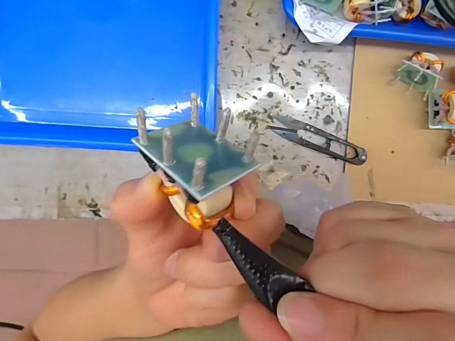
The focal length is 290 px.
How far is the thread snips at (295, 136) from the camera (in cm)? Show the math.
Edges: (271, 117), (366, 156)
Physical size ≈ 10.7 cm
Size in pixels = √((366 - 271)² + (156 - 117)²) = 103 px
Depth = focal length × physical size / size in pixels = 290 × 10.7 / 103 = 30.1 cm
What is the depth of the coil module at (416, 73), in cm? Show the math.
Edges: (401, 62), (440, 80)
Physical size ≈ 4.2 cm
Size in pixels = √((440 - 401)² + (80 - 62)²) = 43 px
Depth = focal length × physical size / size in pixels = 290 × 4.2 / 43 = 28.3 cm
